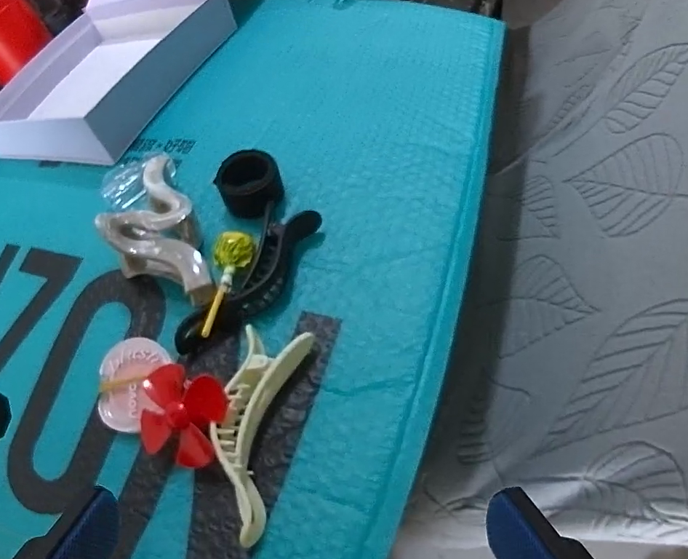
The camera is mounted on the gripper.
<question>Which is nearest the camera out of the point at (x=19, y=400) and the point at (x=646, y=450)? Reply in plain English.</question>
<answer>The closer one is the point at (x=646, y=450).</answer>
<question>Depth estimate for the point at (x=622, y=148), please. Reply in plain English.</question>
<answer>Roughly 12.3in.</answer>
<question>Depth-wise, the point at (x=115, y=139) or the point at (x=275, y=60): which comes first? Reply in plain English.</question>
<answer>Pretty sure it's the point at (x=115, y=139).</answer>
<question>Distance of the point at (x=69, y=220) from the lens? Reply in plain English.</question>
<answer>Roughly 12.5in from the viewpoint.</answer>
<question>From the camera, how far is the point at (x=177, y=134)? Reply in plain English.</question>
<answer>Estimated at 13.8in.</answer>
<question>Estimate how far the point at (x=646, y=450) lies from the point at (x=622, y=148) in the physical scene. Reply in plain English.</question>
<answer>Straight line: 9.5in.</answer>
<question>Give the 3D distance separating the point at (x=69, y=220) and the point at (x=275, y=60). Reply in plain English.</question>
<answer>It's about 9.3in.</answer>
